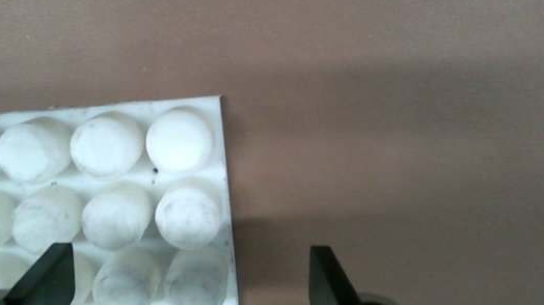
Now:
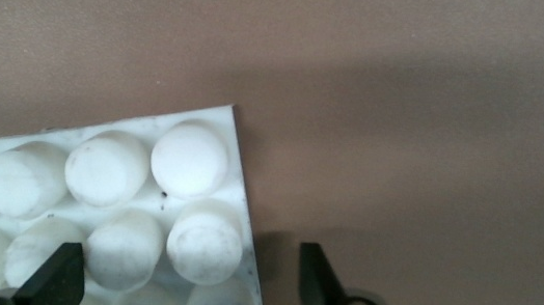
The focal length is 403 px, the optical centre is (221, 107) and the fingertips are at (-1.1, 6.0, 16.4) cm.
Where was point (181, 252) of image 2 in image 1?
[168, 219]
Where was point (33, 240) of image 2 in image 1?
[39, 202]
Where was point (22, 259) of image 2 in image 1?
[28, 218]
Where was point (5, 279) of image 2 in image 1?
[12, 235]
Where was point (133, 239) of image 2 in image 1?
[126, 206]
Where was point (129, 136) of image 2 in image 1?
[127, 117]
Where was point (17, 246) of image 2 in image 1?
[24, 207]
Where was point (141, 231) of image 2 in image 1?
[134, 201]
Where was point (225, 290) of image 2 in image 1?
[203, 256]
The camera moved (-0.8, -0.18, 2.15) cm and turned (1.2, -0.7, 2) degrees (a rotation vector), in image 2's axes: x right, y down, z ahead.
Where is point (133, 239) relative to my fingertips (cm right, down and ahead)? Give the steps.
Same point in image 1: (126, 206)
Lens distortion: small
Corrected for the turn = (126, 206) rotated by (-1.2, 0.7, -2) degrees = (134, 218)
Parallax in y = 218 - 239 = -21 px
Pixels from centre = 218 - 107 = 111 px
Depth = (focal length * move down - pixels from centre * move ahead) / parallax = (403 * (-0.18) - 111 * 2.15) / (-21) = (-72.54 - 238.65) / (-21) = -311.19 / (-21) = 14.8 cm
Right of the camera = (x - centre x) * depth / focal length = (133 - 221) * 14.8 / 403 = -3.2 cm
Down from the camera = (y - centre y) * depth / focal length = (239 - 107) * 14.8 / 403 = 4.8 cm
Offset = (right, down, depth) - fingertips = (-3.2, 4.8, 14.8) - (-1.1, 6.0, 16.4) = (-2.1, -1.2, -1.6) cm
Would closing now pinch that exact spot? maybe
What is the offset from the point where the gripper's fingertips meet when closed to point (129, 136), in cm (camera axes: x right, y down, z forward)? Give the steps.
Same point in image 1: (127, 117)
Lens distortion: small
Corrected for the turn = (127, 117) rotated by (-1.2, 0.7, -2) degrees = (133, 129)
Parallax in y = 129 - 136 = -7 px, too small to triangulate
Depth: about 14.9 cm
Right of the camera = (x - centre x) * depth / focal length = (129 - 221) * 14.9 / 403 = -3.4 cm
Down from the camera = (y - centre y) * depth / focal length = (136 - 107) * 14.9 / 403 = 1.1 cm
Offset = (right, down, depth) - fingertips = (-3.4, 1.1, 14.9) - (-1.1, 6.0, 16.4) = (-2.3, -4.9, -1.5) cm
Would closing now pinch that exact spot? no
